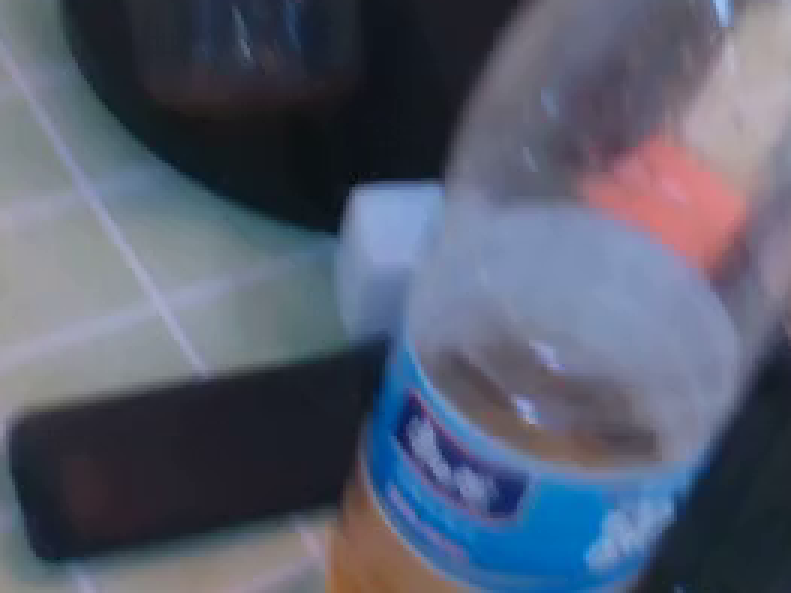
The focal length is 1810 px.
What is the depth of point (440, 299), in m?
0.307
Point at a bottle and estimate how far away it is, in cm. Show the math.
Pixel: (645, 191)
Opposite edges: (453, 166), (773, 320)
Apparent size = sqrt((773 - 453)^2 + (320 - 166)^2) = 355 px
True size: about 5.8 cm
Depth = focal length * true size / apparent size = 1810 * 5.8 / 355 = 29.6 cm
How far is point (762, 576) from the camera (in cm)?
37.2
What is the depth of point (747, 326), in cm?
29.5
